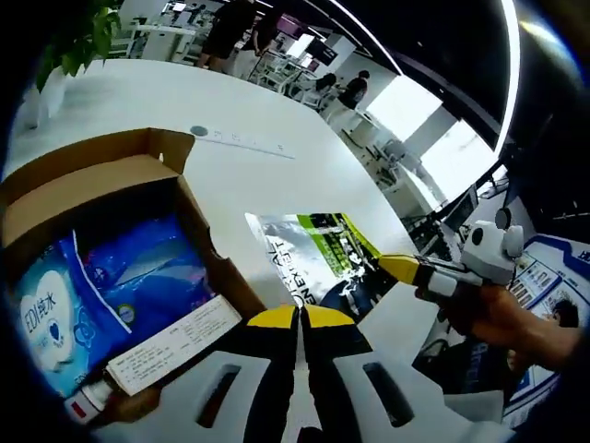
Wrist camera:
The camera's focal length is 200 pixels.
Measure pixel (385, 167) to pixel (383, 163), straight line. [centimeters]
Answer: 12.4 cm.
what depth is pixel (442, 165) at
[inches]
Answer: 147.5 in.
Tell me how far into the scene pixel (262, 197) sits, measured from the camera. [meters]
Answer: 0.332 m.
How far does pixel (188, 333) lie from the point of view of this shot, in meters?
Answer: 0.103 m.
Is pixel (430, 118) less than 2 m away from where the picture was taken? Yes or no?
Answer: No.
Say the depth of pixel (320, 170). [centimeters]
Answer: 53.2 cm.
